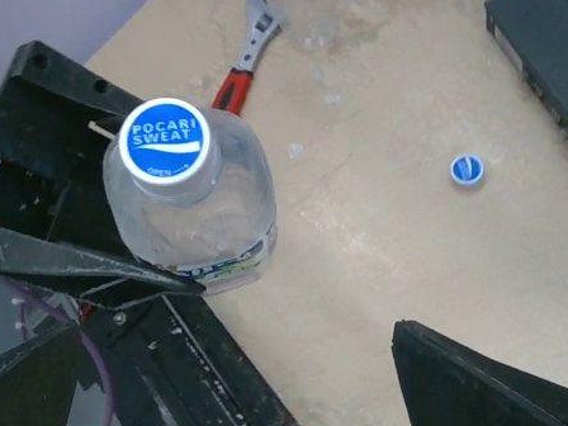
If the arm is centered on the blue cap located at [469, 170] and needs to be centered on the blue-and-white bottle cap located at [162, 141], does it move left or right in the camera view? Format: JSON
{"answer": "left"}
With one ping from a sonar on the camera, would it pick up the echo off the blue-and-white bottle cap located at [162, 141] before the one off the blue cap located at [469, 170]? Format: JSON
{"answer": "yes"}
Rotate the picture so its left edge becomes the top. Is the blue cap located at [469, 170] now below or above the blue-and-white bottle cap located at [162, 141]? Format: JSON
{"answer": "below"}
